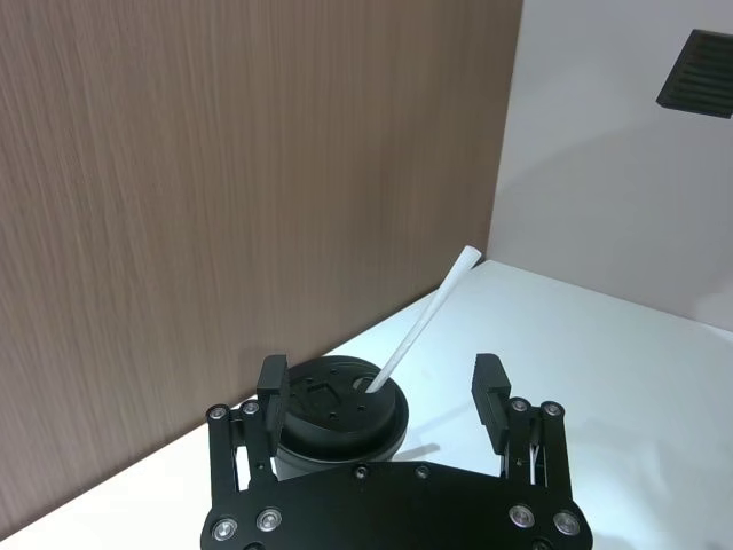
In this photo, does point <234, 119> lie less than 20 cm from the point the shot was taken from?
A) Yes
B) No
-> B)
In this photo, does point <605, 107> lie less than 40 cm from the point the shot was taken from?
A) No
B) Yes
-> A)
In this photo, does point <86, 175> lie less than 11 cm from the point the shot was taken from?
A) No
B) Yes
-> A)
In this photo, does point <57, 265> lie less than 60 cm from the point the shot was taken from?
A) Yes
B) No
-> A)
In this photo, does point <34, 470> lie less than 21 cm from the point the shot was taken from?
A) Yes
B) No
-> B)
In this photo, does point <628, 130> lie less than 20 cm from the point the shot was taken from?
A) Yes
B) No
-> B)
Judge whether point <452, 418> lies more than 20 cm away from the camera.
A) Yes
B) No
-> A)
